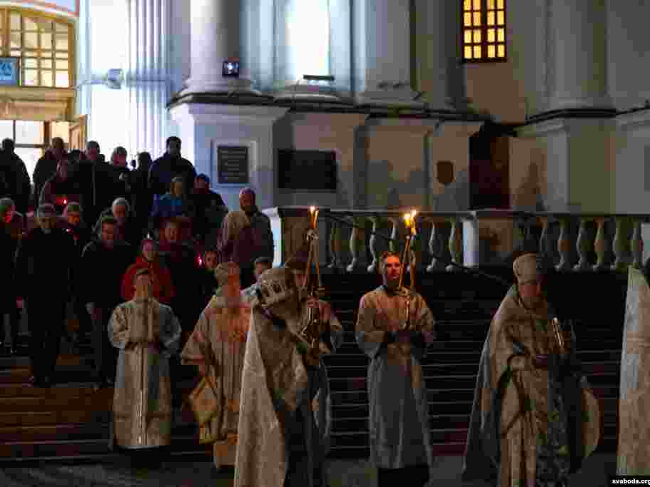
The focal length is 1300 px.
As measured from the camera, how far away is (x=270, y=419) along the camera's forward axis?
26.7ft

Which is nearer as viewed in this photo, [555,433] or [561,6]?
[555,433]

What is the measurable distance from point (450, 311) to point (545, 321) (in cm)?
779

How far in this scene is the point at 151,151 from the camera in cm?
2350

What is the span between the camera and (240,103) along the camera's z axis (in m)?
22.7

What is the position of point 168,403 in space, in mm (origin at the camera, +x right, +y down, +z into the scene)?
(-1525, 1560, 12657)

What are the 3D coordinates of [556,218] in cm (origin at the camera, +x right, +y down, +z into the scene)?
(362, -39, 2027)

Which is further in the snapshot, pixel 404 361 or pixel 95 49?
pixel 95 49

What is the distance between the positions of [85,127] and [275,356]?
1676 centimetres

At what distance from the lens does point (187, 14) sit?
2405cm

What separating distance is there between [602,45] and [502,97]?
88.9 inches

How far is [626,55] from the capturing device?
2536 centimetres

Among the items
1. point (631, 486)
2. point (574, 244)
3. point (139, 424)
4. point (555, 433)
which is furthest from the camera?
point (574, 244)

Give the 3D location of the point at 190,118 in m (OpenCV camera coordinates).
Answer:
(-2.34, -2.18, 22.61)

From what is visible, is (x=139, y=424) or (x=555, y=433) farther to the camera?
(x=139, y=424)

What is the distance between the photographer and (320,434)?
29.4 feet

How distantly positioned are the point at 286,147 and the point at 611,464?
12024 mm

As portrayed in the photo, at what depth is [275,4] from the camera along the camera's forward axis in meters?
24.3

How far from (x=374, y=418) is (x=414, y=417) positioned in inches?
14.1

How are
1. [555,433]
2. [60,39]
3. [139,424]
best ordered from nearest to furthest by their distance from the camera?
[555,433] → [139,424] → [60,39]

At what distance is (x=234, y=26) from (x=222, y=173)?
9.05ft

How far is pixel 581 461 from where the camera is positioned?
32.5 feet

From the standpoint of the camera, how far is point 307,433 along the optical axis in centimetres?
834
